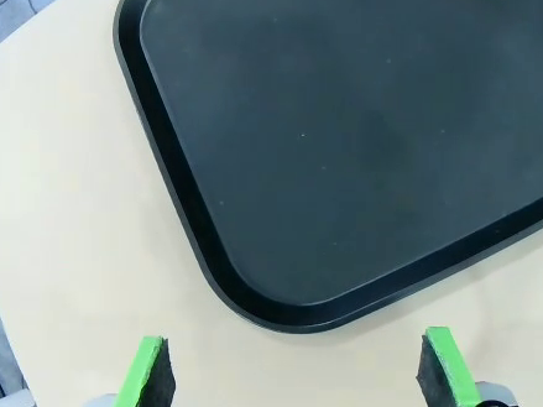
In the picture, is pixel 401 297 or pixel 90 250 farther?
pixel 90 250

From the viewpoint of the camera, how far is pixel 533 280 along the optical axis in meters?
0.23

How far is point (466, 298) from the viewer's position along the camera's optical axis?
233 millimetres

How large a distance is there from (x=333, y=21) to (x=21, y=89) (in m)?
0.23

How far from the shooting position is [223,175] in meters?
0.26

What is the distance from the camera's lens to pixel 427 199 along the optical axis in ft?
0.78

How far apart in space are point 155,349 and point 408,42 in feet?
0.71

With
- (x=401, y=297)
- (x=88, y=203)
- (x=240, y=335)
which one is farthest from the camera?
(x=88, y=203)

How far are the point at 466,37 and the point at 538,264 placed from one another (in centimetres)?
14.1

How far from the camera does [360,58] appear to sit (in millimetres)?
250

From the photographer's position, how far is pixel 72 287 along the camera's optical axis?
0.906 ft

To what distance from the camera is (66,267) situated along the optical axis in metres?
0.28

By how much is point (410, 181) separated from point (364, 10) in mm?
108

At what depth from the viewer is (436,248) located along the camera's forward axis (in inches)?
9.29

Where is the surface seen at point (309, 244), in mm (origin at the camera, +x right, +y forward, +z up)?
(21, 248, -23)

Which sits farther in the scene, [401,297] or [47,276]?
[47,276]

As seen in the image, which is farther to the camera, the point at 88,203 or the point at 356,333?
the point at 88,203

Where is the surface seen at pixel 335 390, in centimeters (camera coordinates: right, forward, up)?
(3.6, 24.2, -10.8)

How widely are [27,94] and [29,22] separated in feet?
0.21

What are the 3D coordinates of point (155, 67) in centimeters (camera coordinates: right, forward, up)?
(-7.5, 27.3, 8.7)

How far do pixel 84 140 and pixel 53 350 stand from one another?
14.6 cm

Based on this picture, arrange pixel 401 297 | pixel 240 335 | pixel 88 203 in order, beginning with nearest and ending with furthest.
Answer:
1. pixel 401 297
2. pixel 240 335
3. pixel 88 203

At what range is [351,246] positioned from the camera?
24.4 centimetres
